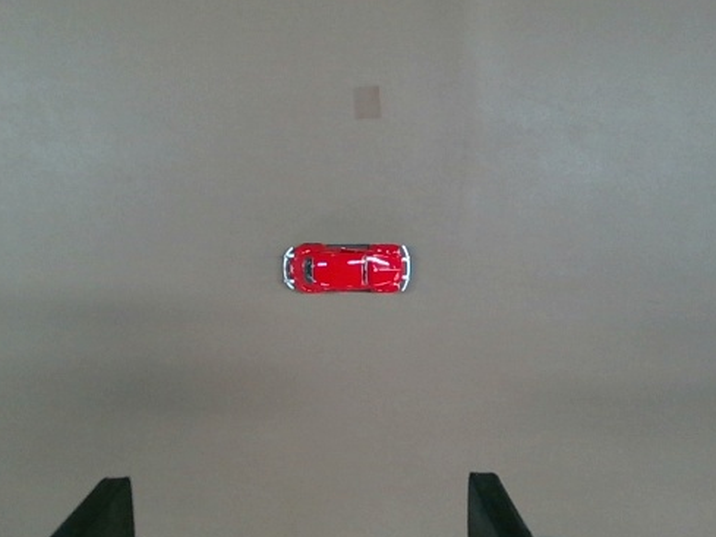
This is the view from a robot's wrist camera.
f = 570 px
Q: How far is pixel <707, 78> from me, looking through this camera (inches)? Answer in a sentence.
A: From the viewpoint of this photo, pixel <707, 78> is 21 in away.
Q: How far back from the lens is pixel <530, 21> (inches)? Answer in a sentence.
A: Pixel <530, 21> sits 20 in from the camera.
Q: What depth does the camera see pixel <387, 94> at (inches)? Answer in a sentence.
A: The range from the camera to pixel <387, 94> is 20 in.
Q: Looking at this photo, what's the depth of pixel <267, 85> (inches)? Answer in a sentence.
A: The depth of pixel <267, 85> is 20 in.
Q: Compute the depth of pixel <119, 65> in camera coordinates. Answer in inches. Answer in a sentence.
A: The z-distance from the camera to pixel <119, 65> is 20 in.
